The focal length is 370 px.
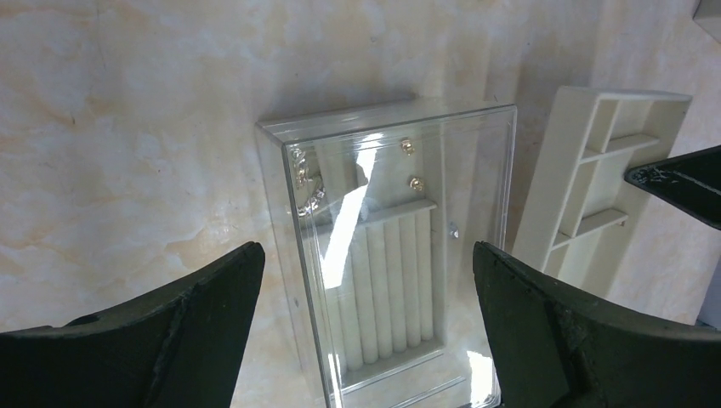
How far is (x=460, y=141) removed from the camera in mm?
328

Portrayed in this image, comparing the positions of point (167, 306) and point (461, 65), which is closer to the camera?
point (167, 306)

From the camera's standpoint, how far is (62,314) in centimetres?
24.3

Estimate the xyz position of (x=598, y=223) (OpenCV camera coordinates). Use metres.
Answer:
(0.202, 0.017, 0.318)

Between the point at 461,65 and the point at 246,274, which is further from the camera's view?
the point at 461,65

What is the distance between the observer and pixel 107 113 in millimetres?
220

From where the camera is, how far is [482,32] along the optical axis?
0.305m

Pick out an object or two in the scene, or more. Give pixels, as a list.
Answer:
- clear plastic box [400,246]

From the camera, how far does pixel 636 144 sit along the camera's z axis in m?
0.294

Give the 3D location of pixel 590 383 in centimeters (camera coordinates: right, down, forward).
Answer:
(4.4, 3.5, 7.2)

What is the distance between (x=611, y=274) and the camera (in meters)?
0.358

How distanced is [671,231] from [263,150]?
22.58 inches

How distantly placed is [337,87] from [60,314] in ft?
0.799

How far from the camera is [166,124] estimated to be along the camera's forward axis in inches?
9.23

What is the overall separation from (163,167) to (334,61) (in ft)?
0.453

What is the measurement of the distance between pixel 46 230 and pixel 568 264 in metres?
0.412

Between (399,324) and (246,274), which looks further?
(399,324)

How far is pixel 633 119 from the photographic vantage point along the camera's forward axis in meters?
0.301
